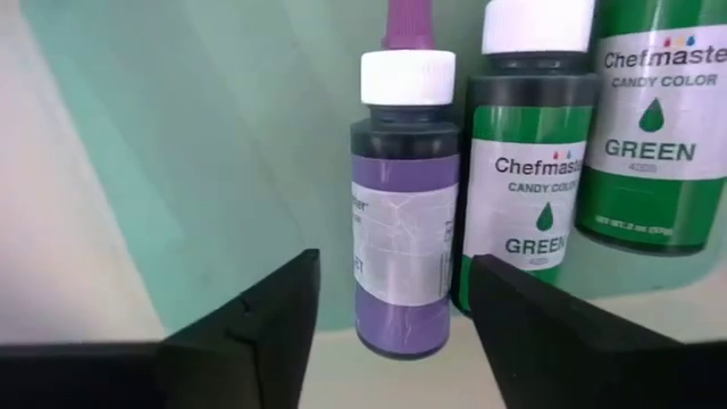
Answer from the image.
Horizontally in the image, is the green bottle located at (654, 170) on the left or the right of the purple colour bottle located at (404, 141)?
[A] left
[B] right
B
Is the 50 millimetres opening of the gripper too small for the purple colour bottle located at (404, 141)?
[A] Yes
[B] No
B
